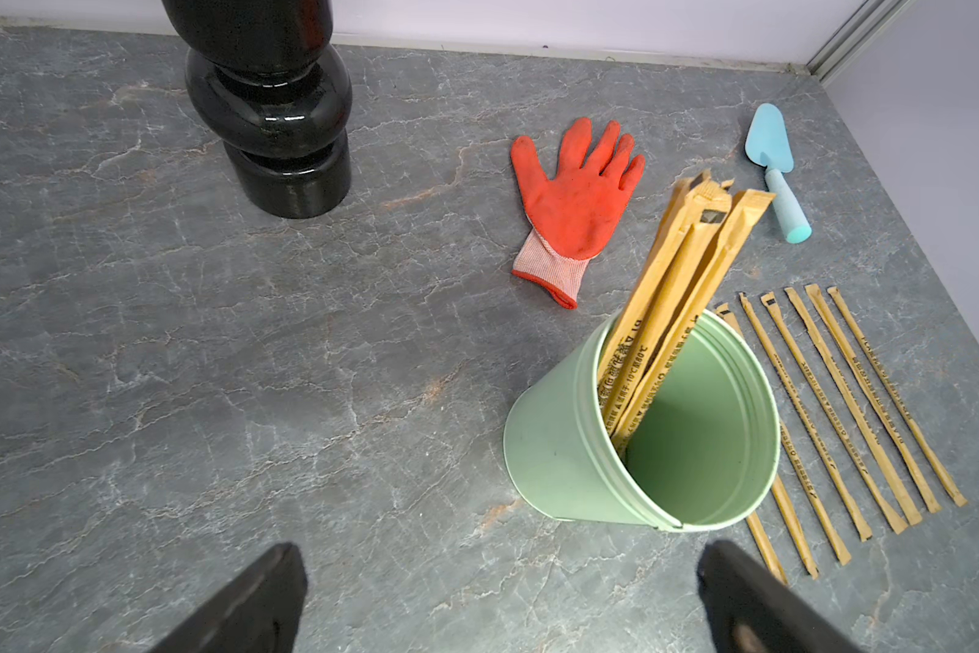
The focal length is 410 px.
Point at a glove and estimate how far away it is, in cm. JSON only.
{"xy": [576, 204], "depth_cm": 41.8}
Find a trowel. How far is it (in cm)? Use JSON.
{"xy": [767, 145], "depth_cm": 53.0}
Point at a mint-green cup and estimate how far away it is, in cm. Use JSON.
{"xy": [727, 466], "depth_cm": 22.5}
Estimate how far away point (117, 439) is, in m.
0.269
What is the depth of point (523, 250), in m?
0.389
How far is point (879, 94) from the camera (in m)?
0.597
